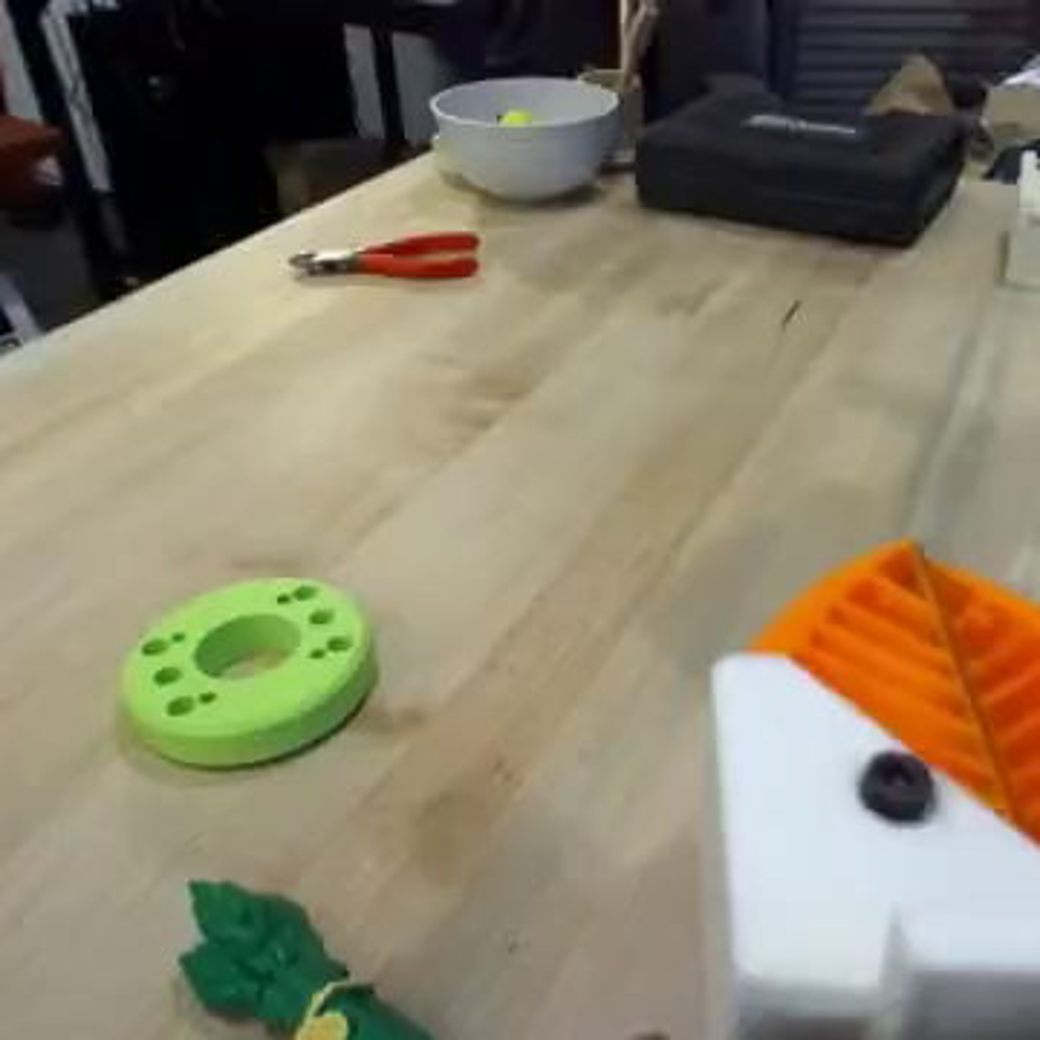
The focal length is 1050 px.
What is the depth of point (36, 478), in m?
0.527
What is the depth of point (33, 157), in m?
1.399
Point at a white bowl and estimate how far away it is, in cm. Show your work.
Position in the image: (527, 131)
Edge pixels: (434, 138), (616, 138)
Span in the image = 616 − 434 = 182 px
Real span ≈ 14.6 cm
Depth = focal length × real span / span in the image = 1050 × 14.6 / 182 = 84.2 cm
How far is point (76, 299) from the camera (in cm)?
279.2
